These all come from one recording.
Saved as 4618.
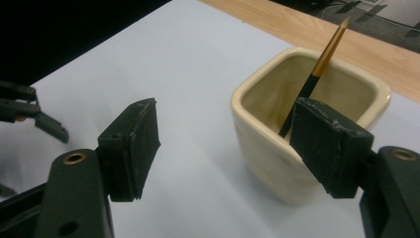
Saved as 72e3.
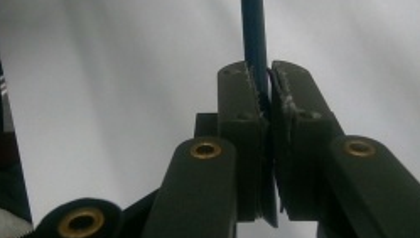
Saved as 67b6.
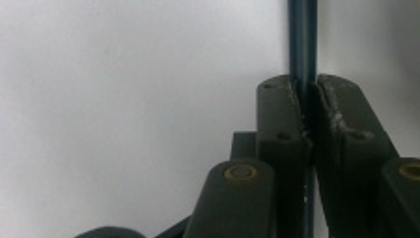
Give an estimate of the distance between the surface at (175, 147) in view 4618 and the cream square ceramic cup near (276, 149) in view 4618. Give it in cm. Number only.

16.5

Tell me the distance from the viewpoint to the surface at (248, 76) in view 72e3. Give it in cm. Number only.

9.8

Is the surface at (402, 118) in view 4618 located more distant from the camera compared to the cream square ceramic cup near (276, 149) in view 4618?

Yes.

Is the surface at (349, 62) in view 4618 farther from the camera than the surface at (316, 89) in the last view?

Yes.

